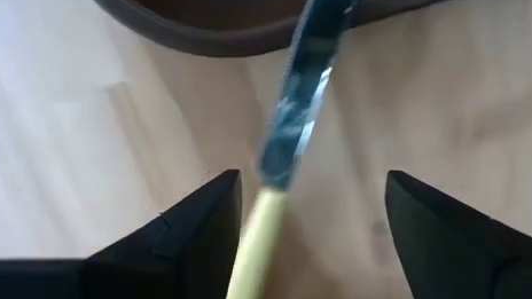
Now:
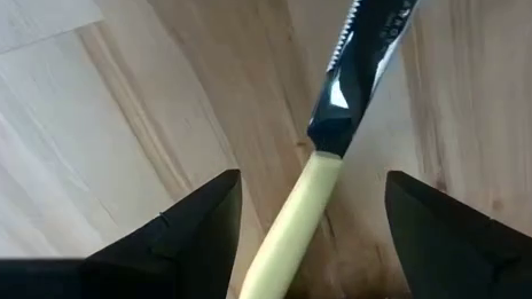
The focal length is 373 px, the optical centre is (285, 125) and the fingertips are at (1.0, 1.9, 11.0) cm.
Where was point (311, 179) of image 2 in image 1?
[263, 207]
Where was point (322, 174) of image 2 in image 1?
[272, 204]
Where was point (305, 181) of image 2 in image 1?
[258, 209]
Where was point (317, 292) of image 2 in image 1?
out of view
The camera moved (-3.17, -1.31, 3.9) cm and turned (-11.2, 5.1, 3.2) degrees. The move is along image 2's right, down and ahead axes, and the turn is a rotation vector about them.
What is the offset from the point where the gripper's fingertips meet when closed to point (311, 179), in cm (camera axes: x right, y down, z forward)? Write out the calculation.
Match in image 1: (263, 207)
Lens distortion: small
Corrected for the turn = (263, 207) rotated by (11.2, -5.1, -3.2) degrees = (233, 135)
Parallax in x = 233 - 311 = -78 px
Pixels from centre = 233 - 285 = -52 px
Depth = (focal length · move right - pixels from centre · move ahead) / parallax = (373 · (-3.17) - (-52) · 3.9) / (-78) = (-1182.41 - (-202.8)) / (-78) = -979.61 / (-78) = 12.6 cm
Right of the camera = (x - centre x) · depth / focal length = (311 - 285) · 12.6 / 373 = 0.9 cm
Down from the camera = (y - centre y) · depth / focal length = (179 - 125) · 12.6 / 373 = 1.8 cm
From the fingertips = (right, down, depth) - fingertips = (0.9, 1.8, 12.6) - (1.0, 1.9, 11.0) = (-0.1, -0.1, 1.6) cm
Between the fingers? maybe
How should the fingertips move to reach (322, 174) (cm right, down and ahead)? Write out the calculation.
Match in image 1: (272, 204)
Lens distortion: small
Corrected for the turn = (272, 204) rotated by (11.2, -5.1, -3.2) degrees = (241, 132)
Parallax in x = 241 - 322 = -81 px
Pixels from centre = 241 - 285 = -44 px
Depth = (focal length · move right - pixels from centre · move ahead) / parallax = (373 · (-3.17) - (-44) · 3.9) / (-81) = (-1182.41 - (-171.6)) / (-81) = -1010.81 / (-81) = 12.5 cm
Right of the camera = (x - centre x) · depth / focal length = (322 - 285) · 12.5 / 373 = 1.2 cm
Down from the camera = (y - centre y) · depth / focal length = (174 - 125) · 12.5 / 373 = 1.6 cm
From the fingertips = (right, down, depth) - fingertips = (1.2, 1.6, 12.5) - (1.0, 1.9, 11.0) = (0.2, -0.3, 1.5) cm
Between the fingers? no
